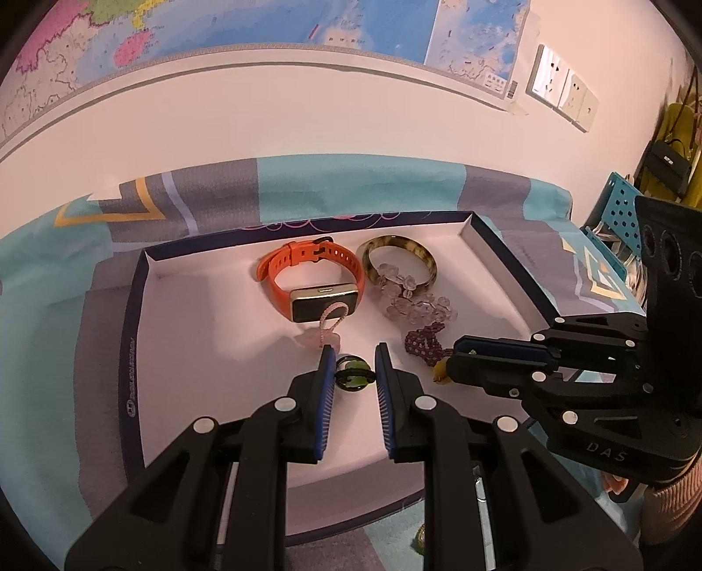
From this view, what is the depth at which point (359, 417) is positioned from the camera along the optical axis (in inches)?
5.34

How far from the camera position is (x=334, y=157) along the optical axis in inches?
9.84

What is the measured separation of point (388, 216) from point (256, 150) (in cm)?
14.0

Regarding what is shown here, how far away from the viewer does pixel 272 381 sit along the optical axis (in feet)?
0.461

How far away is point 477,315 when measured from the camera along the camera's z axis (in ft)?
0.654

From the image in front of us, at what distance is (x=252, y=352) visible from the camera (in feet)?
0.488

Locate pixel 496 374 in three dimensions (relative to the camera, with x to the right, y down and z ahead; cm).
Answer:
(6.9, 4.3, 11.2)

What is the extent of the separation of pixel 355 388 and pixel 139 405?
0.122 meters

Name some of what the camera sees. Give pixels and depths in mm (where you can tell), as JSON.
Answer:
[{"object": "tray", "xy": [132, 316], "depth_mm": 121}, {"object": "orange smartwatch", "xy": [312, 281]}]

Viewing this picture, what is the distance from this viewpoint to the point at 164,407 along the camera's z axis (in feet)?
0.370

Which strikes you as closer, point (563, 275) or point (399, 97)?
point (399, 97)

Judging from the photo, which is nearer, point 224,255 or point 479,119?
point 224,255

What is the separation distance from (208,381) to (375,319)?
11.4 cm

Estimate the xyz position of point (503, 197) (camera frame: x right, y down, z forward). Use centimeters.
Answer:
(23.4, -13.5, 35.8)

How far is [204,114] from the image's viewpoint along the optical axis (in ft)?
0.575

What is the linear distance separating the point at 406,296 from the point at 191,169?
0.218 meters

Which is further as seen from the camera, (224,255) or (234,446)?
(224,255)

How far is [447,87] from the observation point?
0.744ft
